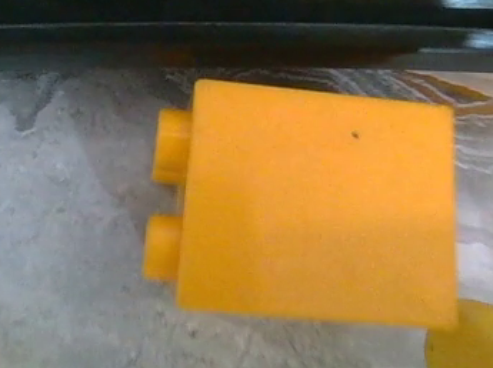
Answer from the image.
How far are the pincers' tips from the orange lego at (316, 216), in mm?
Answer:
~32 mm
